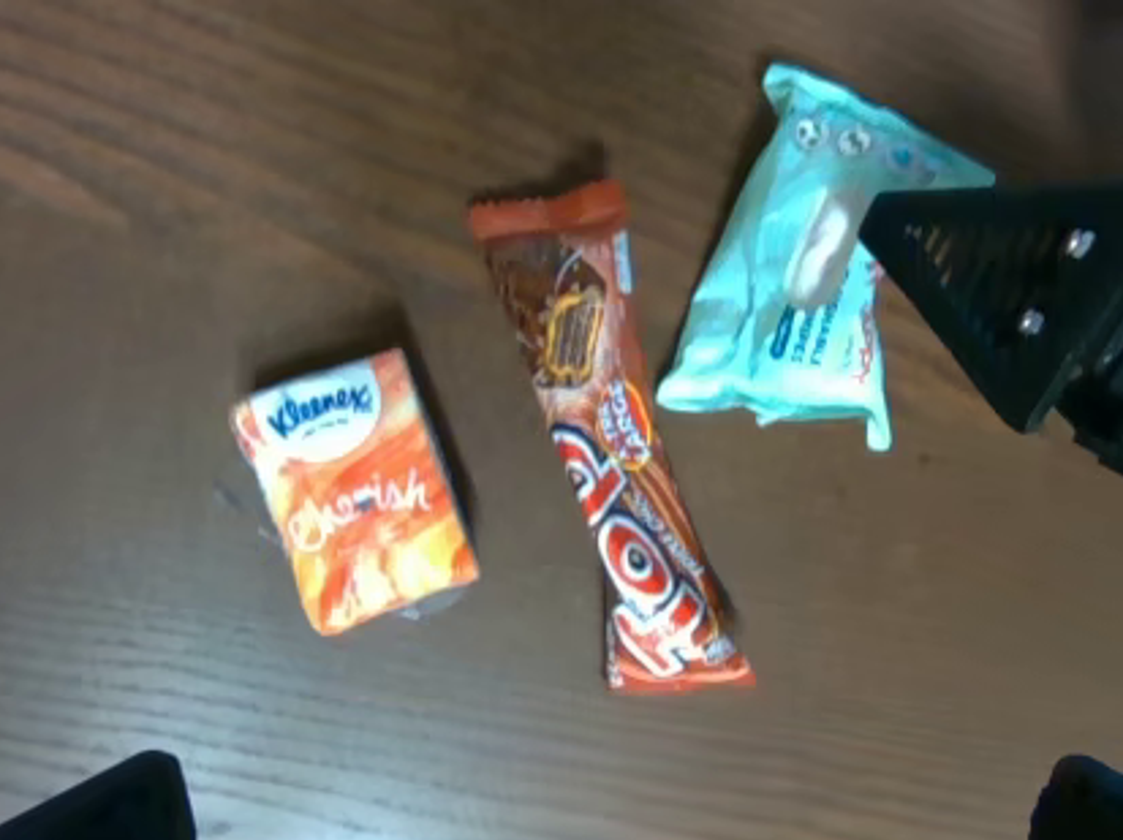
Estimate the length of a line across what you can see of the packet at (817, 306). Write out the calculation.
Physical size ≈ 10.9 cm
Edge pixels: (779, 420), (883, 111)
Apparent size = √((883 − 779)² + (420 − 111)²) = 326 px
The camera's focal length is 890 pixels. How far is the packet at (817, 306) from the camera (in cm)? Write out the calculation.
Depth = focal length × physical size ÷ apparent size = 890 × 10.9 ÷ 326 = 29.8 cm
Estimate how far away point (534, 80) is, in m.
0.295
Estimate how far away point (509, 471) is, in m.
0.302
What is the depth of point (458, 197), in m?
0.291
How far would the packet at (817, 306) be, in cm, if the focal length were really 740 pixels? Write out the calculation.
Depth = focal length × physical size ÷ apparent size = 740 × 10.9 ÷ 326 = 24.7 cm
